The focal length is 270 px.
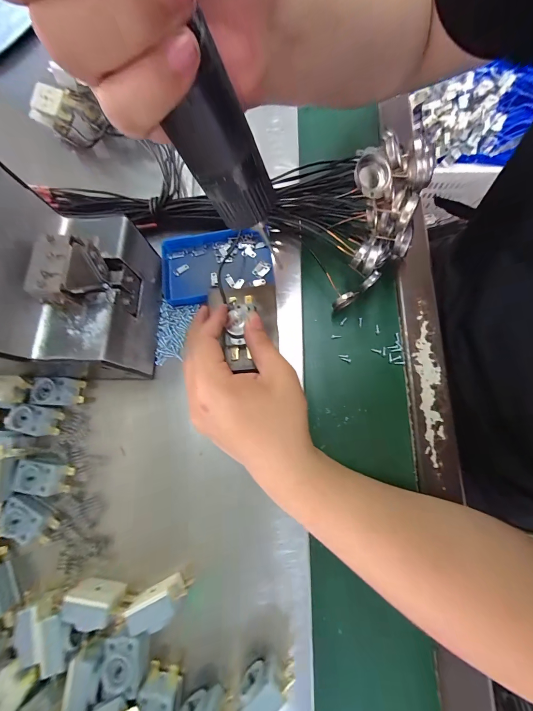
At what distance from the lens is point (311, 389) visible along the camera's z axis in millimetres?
276

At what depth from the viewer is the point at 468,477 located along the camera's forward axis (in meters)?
0.31

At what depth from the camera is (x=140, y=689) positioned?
0.20m

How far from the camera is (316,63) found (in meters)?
0.16

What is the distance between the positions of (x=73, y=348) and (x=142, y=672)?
0.25m

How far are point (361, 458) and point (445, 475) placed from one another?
74 mm

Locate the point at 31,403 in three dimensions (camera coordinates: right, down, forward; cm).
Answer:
(-22.2, 4.5, 25.8)

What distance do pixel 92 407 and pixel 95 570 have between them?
0.476 feet

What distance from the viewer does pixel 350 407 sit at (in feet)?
0.89

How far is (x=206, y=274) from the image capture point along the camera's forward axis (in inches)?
11.36

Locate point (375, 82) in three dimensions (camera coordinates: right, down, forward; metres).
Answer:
(0.092, -0.229, 0.229)

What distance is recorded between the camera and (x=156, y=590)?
0.707 feet

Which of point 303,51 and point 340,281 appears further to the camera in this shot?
point 340,281

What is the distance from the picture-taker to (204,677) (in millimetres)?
220

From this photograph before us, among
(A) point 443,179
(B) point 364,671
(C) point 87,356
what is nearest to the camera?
(C) point 87,356

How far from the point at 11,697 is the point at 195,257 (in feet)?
1.28

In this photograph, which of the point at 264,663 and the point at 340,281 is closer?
the point at 264,663

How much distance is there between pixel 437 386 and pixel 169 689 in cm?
33.0

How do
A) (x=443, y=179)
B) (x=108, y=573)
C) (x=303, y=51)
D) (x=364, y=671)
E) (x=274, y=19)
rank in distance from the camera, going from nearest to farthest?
(x=274, y=19) → (x=303, y=51) → (x=108, y=573) → (x=364, y=671) → (x=443, y=179)

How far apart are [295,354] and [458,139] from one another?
3.244ft

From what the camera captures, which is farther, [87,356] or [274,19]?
[87,356]

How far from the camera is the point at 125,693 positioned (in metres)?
0.20

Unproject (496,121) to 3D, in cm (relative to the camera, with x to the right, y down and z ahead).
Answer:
(66.3, -67.4, 78.6)
